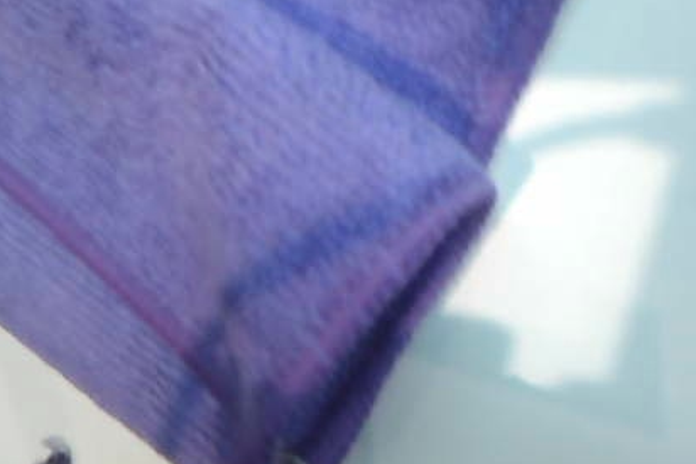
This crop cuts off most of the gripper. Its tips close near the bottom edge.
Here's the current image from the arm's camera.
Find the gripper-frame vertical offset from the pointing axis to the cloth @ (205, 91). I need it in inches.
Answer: 0.8 in up
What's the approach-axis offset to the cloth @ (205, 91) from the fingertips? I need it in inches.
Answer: 2.3 in
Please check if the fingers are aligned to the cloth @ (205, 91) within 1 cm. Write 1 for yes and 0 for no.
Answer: 0
